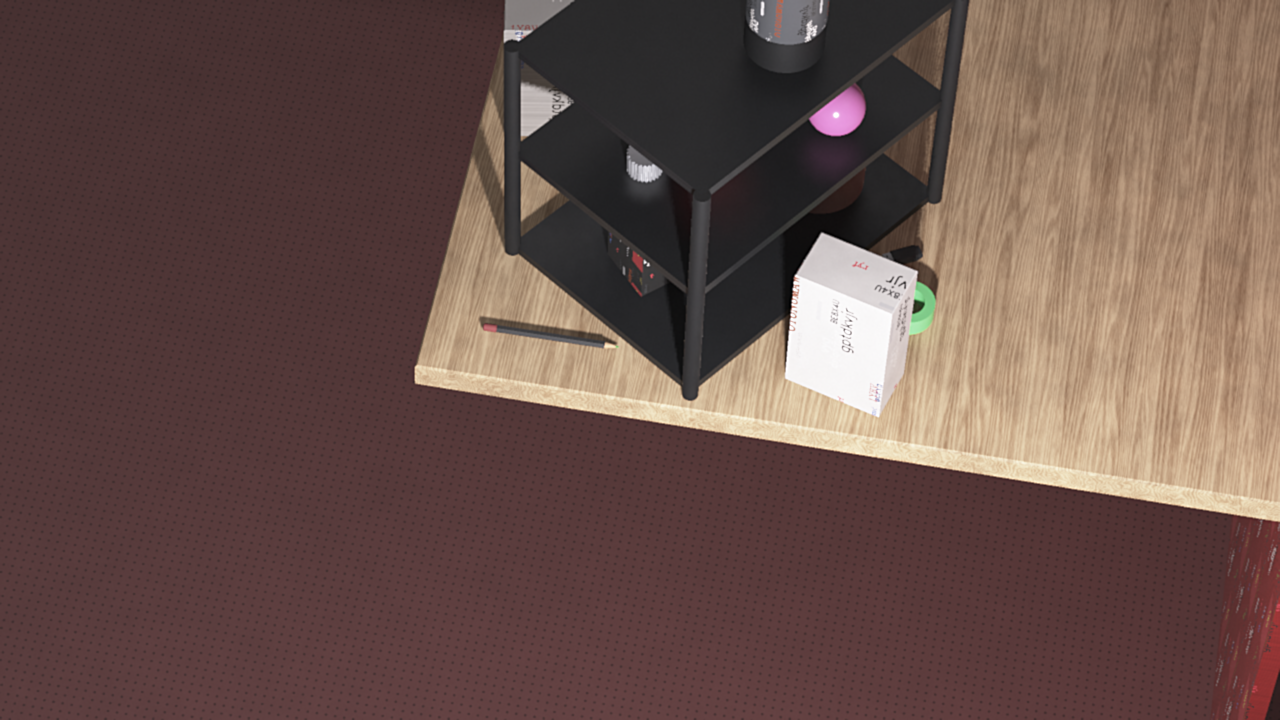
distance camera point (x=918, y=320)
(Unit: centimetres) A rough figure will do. 377 centimetres.
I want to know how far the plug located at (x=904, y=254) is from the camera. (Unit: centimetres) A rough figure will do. 383 centimetres.
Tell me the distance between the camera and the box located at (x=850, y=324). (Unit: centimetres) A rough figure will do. 363 centimetres.
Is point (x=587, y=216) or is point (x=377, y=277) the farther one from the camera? Point (x=377, y=277).
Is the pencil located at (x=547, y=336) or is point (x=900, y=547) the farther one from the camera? Point (x=900, y=547).
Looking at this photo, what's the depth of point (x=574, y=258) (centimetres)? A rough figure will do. 382 centimetres.
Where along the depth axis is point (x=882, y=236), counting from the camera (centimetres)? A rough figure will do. 385 centimetres.
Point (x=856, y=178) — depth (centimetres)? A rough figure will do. 384 centimetres.
